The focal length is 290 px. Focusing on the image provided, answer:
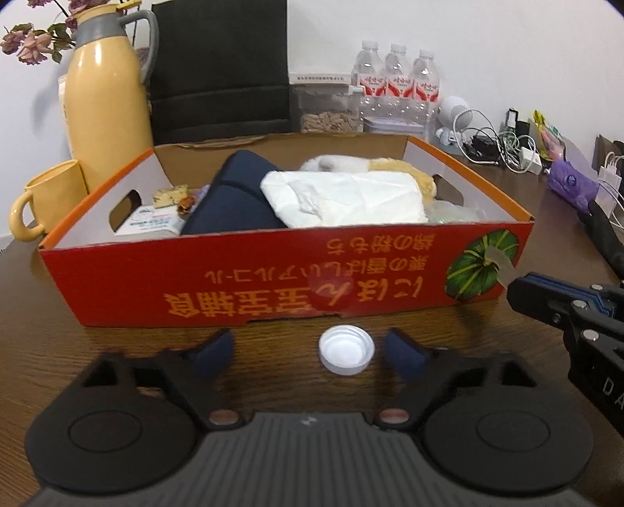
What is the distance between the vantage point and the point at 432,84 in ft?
1.586

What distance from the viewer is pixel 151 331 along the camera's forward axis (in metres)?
0.168

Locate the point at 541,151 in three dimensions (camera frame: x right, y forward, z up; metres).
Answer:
(0.604, 0.541, 0.284)

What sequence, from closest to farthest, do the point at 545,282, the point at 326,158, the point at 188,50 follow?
the point at 545,282 → the point at 326,158 → the point at 188,50

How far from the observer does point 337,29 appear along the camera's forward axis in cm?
45.1

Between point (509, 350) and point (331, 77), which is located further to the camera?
point (331, 77)

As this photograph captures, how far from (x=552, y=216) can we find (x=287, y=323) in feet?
1.404

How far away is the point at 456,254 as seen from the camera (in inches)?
6.10

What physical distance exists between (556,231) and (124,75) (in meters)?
0.634

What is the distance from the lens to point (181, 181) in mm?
331

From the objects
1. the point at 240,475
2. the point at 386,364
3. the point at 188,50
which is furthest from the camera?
the point at 188,50

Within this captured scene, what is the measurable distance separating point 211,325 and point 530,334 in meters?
0.220

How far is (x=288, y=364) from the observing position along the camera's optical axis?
0.153m

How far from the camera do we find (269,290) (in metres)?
0.156

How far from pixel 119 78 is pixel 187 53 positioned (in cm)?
15.0

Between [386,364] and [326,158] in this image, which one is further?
[326,158]

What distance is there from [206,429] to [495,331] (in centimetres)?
18.9

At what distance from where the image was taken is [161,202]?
0.212 meters

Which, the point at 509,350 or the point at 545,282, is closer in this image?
the point at 545,282

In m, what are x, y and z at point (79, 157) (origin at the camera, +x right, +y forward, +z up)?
(-0.337, 0.306, 0.150)

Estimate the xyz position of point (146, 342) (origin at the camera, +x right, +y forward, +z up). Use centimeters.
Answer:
(-10.4, 16.0, -5.3)

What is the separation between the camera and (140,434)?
0.046 m

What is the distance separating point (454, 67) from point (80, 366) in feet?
2.590
